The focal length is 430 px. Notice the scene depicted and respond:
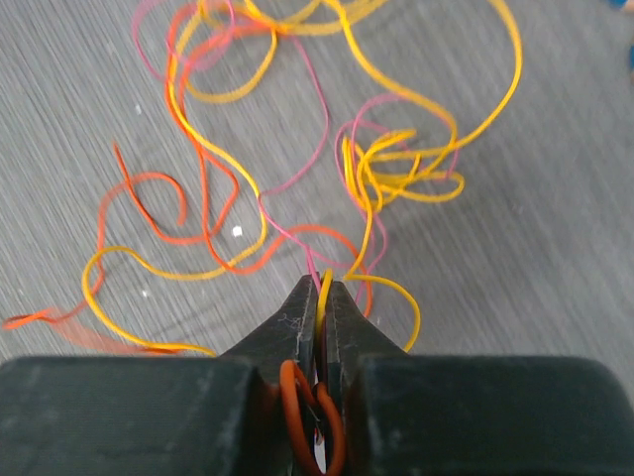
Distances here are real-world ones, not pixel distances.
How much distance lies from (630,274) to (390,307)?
0.345ft

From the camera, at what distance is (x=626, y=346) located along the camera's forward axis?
18.3 centimetres

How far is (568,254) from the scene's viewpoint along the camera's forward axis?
0.18 m

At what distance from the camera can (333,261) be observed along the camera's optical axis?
20.7cm

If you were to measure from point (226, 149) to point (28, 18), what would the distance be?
13.0 cm

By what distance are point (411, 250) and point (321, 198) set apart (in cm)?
4.9

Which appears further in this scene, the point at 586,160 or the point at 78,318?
the point at 78,318

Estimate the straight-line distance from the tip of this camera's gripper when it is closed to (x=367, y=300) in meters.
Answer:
0.06

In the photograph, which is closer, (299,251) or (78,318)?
(299,251)

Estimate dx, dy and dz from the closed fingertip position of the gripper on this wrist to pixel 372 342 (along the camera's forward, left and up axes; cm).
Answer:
(-6.0, -1.0, -0.4)

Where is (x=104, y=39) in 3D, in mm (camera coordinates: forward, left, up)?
(221, 108, 102)

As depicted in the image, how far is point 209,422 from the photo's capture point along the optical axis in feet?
0.12

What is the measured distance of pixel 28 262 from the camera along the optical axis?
0.24m

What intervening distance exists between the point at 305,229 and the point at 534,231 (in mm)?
104

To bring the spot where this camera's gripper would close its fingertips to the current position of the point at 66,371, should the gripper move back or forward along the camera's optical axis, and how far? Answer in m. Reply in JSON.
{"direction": "back", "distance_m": 0.115}

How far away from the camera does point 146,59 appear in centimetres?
21.7

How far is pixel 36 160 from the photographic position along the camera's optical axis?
23.5 centimetres

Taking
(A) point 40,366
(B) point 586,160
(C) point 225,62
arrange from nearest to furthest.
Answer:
(A) point 40,366
(B) point 586,160
(C) point 225,62

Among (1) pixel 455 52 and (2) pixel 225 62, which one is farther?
(2) pixel 225 62

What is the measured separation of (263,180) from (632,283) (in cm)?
17.3

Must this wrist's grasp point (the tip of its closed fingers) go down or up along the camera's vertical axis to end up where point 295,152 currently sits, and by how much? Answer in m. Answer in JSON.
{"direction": "up", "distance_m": 0.058}

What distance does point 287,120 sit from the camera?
20.5 centimetres

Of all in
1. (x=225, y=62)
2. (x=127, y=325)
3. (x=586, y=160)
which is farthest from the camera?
(x=127, y=325)

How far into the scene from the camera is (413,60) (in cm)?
19.1

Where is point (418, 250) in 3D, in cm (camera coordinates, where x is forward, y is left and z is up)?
(19.8, -4.7, -0.6)

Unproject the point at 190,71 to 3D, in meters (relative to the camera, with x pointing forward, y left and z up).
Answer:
(0.213, 0.062, 0.082)
